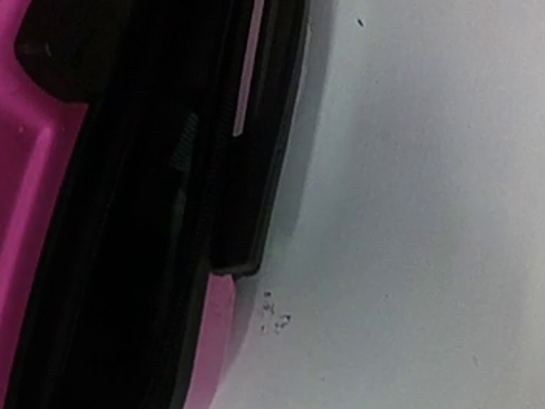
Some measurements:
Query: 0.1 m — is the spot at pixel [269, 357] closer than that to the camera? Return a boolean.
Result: False
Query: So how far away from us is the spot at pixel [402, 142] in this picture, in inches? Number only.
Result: 10.5
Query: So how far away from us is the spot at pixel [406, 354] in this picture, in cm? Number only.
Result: 23.4
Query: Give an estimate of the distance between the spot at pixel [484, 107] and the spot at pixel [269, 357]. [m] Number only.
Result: 0.170
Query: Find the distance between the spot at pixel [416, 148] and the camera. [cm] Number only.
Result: 26.4
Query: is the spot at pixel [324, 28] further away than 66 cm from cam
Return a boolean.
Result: False
